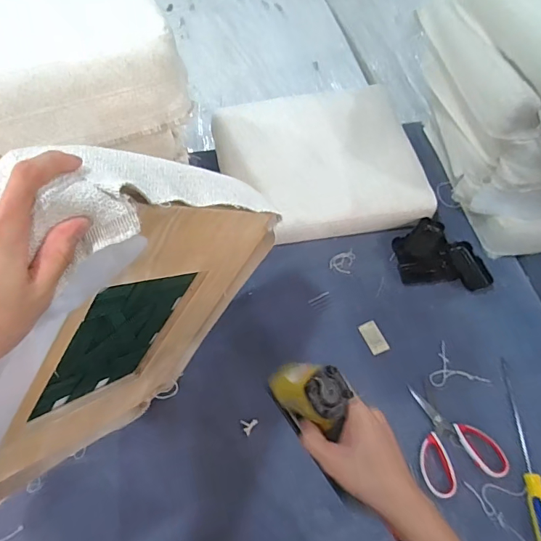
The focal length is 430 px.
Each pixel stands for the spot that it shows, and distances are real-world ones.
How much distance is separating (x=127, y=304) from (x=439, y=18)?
0.89m

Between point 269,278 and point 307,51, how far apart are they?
109.8 cm

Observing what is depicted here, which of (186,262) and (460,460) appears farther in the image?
(460,460)

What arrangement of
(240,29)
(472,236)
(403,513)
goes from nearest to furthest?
(403,513), (472,236), (240,29)

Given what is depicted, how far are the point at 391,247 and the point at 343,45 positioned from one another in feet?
3.40

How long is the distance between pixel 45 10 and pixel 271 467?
0.79 metres

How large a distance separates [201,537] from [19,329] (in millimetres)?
564

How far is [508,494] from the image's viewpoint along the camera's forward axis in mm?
714

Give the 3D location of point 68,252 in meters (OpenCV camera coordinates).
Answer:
(-0.142, -0.013, 0.291)

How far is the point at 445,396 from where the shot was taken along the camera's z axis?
2.648 ft

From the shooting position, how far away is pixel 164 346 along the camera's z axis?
68.5 cm

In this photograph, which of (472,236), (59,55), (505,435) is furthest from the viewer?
(472,236)

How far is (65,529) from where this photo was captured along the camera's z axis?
67.1cm

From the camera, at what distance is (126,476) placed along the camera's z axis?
710mm

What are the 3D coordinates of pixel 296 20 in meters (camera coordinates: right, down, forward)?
(0.102, -1.001, 1.724)

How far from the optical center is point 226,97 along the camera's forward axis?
1.45m

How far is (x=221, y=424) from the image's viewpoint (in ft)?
2.51

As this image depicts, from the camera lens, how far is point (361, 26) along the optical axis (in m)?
1.67

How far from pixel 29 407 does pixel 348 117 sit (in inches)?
37.57

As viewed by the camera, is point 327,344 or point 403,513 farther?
point 327,344

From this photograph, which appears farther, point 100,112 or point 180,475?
point 180,475

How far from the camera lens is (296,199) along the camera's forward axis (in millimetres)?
932

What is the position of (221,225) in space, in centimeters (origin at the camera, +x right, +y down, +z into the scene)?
(-5.9, -5.4, 51.4)
